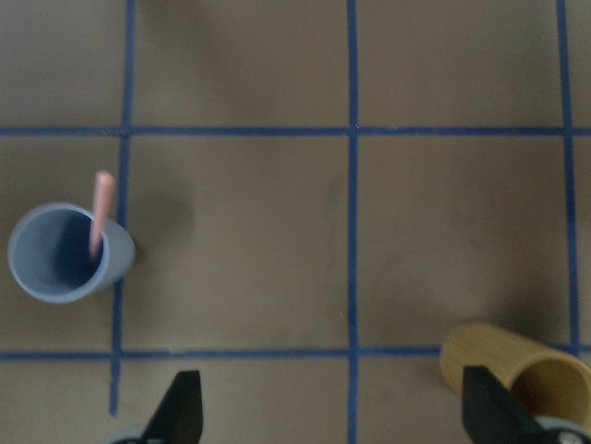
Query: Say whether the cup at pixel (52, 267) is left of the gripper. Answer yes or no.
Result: yes
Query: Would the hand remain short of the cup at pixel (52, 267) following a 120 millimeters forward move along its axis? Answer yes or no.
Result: yes
